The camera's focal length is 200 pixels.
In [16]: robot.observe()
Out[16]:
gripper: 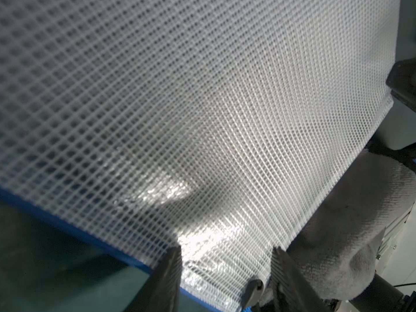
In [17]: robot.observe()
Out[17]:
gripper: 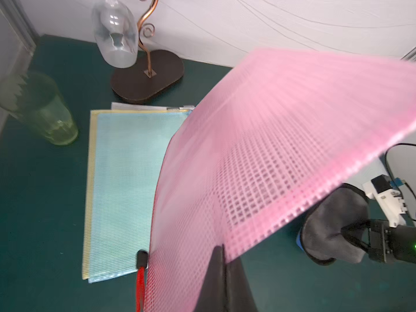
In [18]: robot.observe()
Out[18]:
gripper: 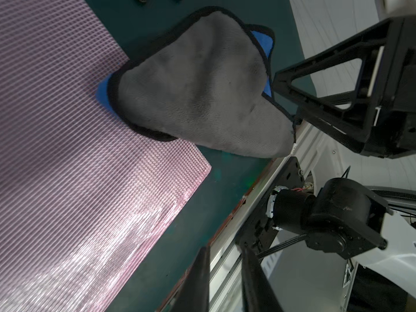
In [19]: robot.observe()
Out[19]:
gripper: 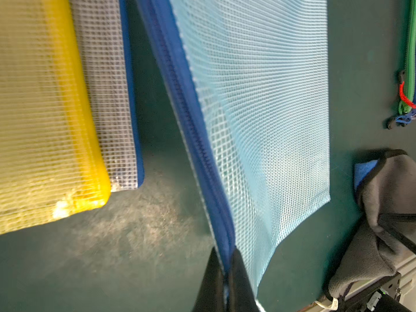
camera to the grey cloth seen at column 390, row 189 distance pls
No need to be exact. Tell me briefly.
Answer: Close to 266mm.
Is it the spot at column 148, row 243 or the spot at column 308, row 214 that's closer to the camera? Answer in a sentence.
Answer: That's the spot at column 148, row 243.
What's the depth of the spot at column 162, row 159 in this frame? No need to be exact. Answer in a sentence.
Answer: It's 157mm away.
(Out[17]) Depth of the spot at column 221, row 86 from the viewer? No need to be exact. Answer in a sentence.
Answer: Its depth is about 195mm.
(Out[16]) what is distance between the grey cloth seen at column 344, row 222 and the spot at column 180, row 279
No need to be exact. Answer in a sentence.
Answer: I get 131mm.
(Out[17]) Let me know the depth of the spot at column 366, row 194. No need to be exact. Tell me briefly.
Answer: 385mm or so.
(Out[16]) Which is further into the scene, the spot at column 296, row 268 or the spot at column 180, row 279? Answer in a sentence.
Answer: The farther one is the spot at column 180, row 279.
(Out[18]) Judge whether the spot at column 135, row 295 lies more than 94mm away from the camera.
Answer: Yes
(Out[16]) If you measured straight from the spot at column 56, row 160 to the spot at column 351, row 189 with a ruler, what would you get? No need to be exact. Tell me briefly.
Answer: Around 197mm.
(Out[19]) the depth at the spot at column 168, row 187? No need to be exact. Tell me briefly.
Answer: About 163mm.
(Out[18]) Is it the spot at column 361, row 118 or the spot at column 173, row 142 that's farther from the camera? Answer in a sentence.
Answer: The spot at column 173, row 142 lies farther out.
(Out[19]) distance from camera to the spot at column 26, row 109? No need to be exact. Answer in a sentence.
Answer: The depth is 113mm.
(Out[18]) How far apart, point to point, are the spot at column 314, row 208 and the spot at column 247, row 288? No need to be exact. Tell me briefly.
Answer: Roughly 199mm.
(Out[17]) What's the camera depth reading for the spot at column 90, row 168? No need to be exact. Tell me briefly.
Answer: Depth: 452mm.
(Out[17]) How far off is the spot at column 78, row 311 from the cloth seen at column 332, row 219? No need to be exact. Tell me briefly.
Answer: Just about 511mm.
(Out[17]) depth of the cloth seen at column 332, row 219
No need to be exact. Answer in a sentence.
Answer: The cloth seen at column 332, row 219 sits about 404mm away.
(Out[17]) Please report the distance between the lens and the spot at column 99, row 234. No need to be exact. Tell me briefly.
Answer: 410mm or so.
